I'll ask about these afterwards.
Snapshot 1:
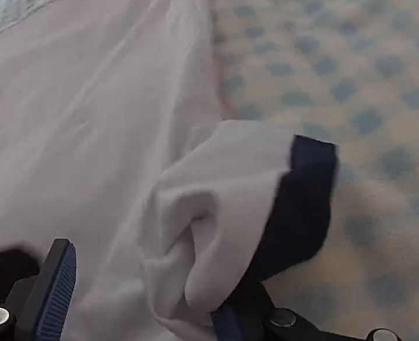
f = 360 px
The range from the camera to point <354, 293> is 4 inches.
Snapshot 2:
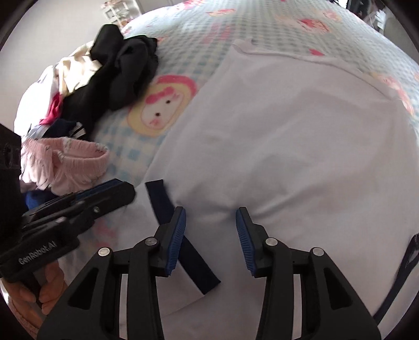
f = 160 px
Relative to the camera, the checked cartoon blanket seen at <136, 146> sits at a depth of 7 inches.
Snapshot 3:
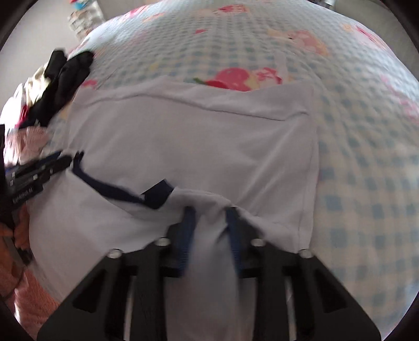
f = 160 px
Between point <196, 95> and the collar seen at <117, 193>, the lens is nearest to the collar seen at <117, 193>.
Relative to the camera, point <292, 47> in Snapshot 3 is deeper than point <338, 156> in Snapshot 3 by 4 inches.
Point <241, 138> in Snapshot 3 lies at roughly 6 inches from the camera.
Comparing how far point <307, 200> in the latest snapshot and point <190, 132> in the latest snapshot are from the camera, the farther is point <190, 132> in the latest snapshot.
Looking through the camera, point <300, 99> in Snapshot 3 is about 6 inches away.
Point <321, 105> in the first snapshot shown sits 6 inches from the camera.
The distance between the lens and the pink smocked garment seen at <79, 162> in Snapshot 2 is 6 inches.
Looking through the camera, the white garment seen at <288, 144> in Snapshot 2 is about 5 inches away.
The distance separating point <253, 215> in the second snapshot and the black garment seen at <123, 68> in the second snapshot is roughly 11 inches.
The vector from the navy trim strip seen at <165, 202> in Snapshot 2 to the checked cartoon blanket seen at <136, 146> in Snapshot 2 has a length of 3 inches.
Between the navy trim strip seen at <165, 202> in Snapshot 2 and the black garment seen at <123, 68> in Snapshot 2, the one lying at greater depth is the black garment.
